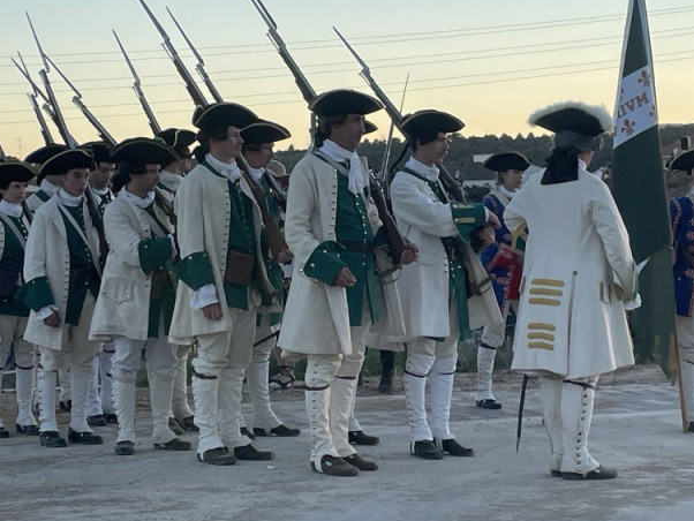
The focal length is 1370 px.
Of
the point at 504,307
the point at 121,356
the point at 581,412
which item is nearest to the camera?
the point at 581,412

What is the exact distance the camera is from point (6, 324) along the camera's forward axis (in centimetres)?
1069

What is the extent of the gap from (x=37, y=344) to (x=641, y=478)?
432 centimetres

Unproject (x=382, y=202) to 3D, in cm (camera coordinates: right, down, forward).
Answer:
(22, -36, 853)

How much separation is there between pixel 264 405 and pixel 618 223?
3426mm

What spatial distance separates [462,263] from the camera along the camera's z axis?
29.8 feet

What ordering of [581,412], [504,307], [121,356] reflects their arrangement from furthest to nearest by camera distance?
[504,307]
[121,356]
[581,412]

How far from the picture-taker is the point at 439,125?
8893 millimetres

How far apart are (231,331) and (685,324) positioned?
11.1ft

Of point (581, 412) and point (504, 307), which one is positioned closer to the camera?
point (581, 412)

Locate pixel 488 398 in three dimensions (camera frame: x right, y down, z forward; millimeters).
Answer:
(1193, 1163, 11639)

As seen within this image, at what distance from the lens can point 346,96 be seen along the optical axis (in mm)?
8264

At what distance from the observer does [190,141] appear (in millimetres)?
11222

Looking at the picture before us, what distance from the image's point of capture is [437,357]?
906cm

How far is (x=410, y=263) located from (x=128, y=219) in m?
2.11

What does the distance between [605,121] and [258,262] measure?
7.88 ft

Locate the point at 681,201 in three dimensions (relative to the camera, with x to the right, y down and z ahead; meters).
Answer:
(2.44, -0.43, 10.00)

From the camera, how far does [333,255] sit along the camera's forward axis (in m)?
8.13

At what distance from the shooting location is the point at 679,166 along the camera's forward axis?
1020cm

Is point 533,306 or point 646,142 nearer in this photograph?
point 533,306

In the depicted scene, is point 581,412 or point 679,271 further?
point 679,271

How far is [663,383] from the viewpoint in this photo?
13.0m

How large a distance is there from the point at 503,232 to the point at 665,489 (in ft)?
15.8
